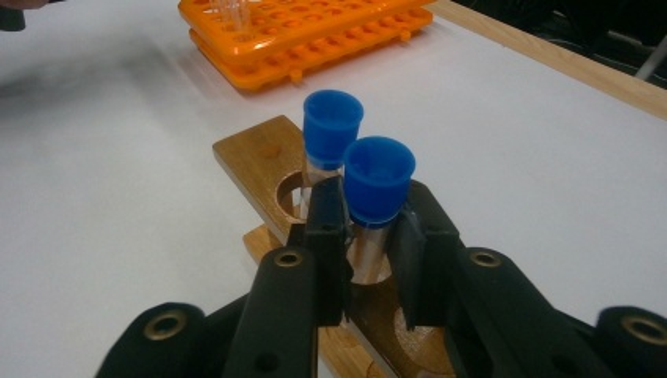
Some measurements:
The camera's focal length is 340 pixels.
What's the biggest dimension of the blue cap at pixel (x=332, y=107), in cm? 1.8 cm
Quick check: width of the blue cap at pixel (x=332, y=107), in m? 0.012 m
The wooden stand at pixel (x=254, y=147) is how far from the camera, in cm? 13.9 cm
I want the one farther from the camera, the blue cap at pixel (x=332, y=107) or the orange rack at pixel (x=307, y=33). the orange rack
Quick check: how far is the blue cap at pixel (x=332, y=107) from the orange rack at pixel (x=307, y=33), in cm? 24.3 cm
